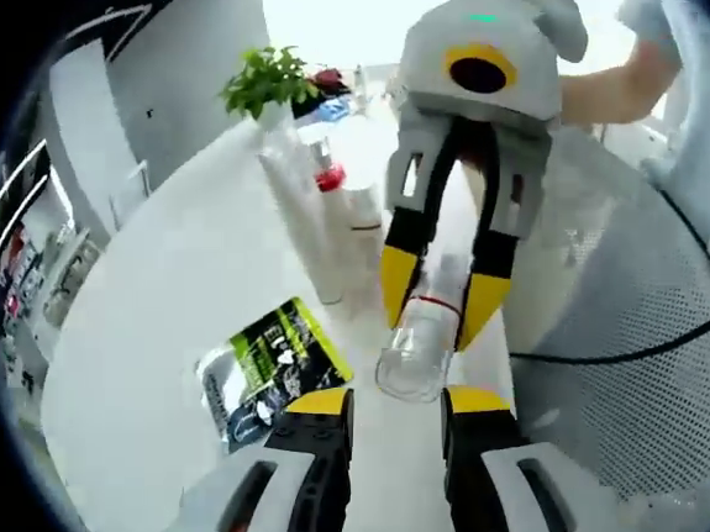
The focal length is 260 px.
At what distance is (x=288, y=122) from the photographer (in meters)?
0.892

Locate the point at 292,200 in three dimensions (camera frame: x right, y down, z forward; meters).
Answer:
(-0.040, -0.041, 0.157)

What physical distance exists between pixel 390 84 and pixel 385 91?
0.042 metres

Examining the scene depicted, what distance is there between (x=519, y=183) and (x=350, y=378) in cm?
20.0

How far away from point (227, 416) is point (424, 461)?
0.615ft

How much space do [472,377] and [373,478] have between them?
12.1 cm

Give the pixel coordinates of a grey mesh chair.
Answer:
(621, 306)

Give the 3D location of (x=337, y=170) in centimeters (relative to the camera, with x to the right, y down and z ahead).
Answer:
(-1.6, -8.0, 21.0)

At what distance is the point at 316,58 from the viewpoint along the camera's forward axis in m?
1.606

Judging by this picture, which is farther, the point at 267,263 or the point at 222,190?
the point at 222,190

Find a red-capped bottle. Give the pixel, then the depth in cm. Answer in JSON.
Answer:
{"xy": [327, 175], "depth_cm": 20.5}

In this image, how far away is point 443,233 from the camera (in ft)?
1.046

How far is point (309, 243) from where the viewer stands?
187 millimetres

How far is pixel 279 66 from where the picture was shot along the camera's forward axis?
0.708 meters

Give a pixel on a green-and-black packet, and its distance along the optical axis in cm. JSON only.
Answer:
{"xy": [269, 362], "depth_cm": 24.1}

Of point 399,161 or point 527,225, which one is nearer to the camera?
point 527,225

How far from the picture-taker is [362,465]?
16.3 centimetres

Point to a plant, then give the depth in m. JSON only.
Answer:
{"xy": [269, 78], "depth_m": 0.714}

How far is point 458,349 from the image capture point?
13.1 cm

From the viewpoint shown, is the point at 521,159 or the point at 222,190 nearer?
the point at 521,159

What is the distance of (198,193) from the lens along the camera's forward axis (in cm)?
62.8
